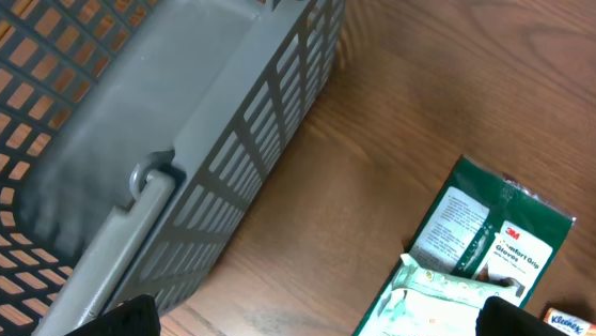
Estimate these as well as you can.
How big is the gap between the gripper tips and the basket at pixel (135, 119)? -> 395 mm.
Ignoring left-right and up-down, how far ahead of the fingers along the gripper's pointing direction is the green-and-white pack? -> 252 mm.
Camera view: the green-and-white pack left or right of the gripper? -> Right.
